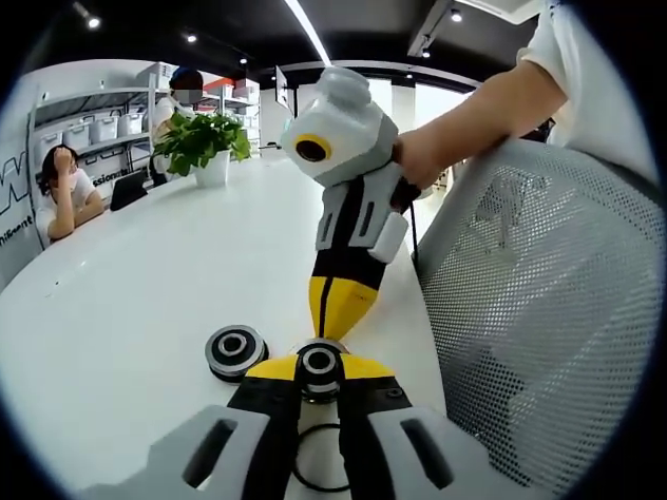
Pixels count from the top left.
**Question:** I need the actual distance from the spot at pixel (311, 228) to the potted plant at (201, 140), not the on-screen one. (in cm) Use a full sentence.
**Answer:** A string stretched from the spot at pixel (311, 228) to the potted plant at (201, 140) would measure 58.6 centimetres.

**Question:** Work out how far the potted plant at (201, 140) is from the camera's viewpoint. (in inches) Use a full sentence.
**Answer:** From where the picture was taken, the potted plant at (201, 140) is about 23.3 inches away.

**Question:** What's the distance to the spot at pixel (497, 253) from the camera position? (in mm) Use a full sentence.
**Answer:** The spot at pixel (497, 253) appears at a camera distance of 159 millimetres.

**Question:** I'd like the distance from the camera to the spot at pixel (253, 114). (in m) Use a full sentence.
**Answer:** The spot at pixel (253, 114) has a depth from the camera of 3.986 metres.

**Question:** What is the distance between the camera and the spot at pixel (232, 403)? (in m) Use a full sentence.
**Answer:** From the lens, the spot at pixel (232, 403) is about 0.061 metres away.

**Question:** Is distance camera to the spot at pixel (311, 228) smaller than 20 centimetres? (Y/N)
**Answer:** N

